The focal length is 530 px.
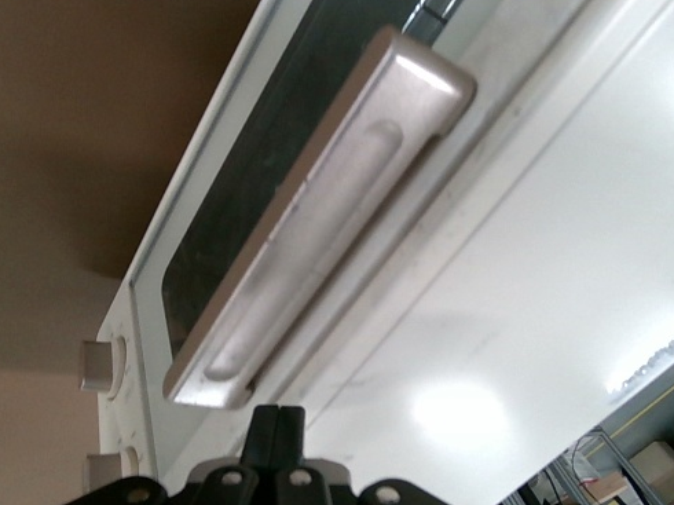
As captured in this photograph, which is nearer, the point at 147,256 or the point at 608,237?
the point at 608,237

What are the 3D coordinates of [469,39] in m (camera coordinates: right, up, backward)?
(0.035, 0.056, -0.140)

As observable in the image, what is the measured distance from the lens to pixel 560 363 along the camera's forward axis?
0.705 ft

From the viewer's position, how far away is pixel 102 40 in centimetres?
26.5

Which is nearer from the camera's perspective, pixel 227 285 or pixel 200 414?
pixel 227 285

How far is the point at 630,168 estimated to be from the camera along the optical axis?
5.71 inches

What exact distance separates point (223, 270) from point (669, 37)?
181 millimetres

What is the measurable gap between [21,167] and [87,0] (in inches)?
4.03

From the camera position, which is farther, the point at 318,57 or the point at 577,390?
the point at 577,390

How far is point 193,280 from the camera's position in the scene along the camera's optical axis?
259 millimetres

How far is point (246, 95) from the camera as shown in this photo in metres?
0.26

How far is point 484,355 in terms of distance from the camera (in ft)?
0.61

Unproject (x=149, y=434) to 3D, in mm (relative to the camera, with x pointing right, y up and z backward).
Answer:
(-90, -87, -250)

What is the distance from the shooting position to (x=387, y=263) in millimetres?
145

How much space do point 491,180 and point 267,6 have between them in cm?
17.6

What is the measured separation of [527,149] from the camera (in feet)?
0.42

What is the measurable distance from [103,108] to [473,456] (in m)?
0.26

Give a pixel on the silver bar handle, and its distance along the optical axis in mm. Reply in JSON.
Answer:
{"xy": [322, 216], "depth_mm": 140}
